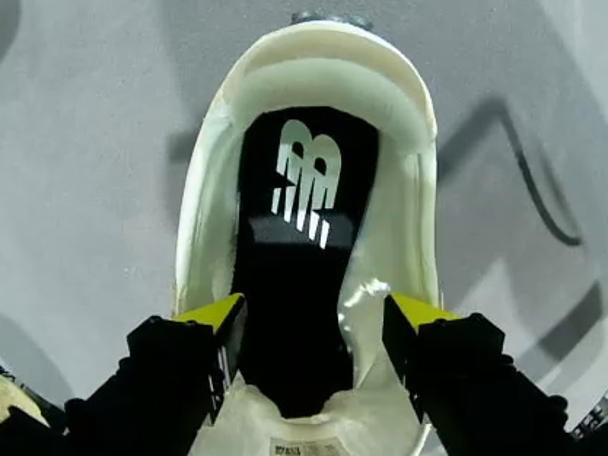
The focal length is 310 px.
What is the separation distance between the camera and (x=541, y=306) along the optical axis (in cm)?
23.3

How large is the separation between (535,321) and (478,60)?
10.01 inches

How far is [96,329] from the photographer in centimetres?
21.4

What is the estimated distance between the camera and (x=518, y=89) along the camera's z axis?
0.163m

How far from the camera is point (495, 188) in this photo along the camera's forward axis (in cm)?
18.7

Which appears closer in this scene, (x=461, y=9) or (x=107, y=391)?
(x=107, y=391)

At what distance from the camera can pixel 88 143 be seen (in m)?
0.164

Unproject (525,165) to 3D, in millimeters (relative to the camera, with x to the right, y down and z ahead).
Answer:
(164, -41, 182)

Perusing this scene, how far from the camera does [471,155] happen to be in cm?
17.8

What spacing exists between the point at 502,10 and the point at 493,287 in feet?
0.704

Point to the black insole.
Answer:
[302,216]

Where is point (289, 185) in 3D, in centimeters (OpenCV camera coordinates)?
(-0.7, -2.0, 14.3)

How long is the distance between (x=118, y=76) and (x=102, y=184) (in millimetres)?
71

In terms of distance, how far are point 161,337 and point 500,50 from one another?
0.794ft

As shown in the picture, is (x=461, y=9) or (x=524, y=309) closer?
(x=461, y=9)

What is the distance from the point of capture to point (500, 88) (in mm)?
162

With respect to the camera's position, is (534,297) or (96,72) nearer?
(96,72)

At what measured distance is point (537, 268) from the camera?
0.707 ft
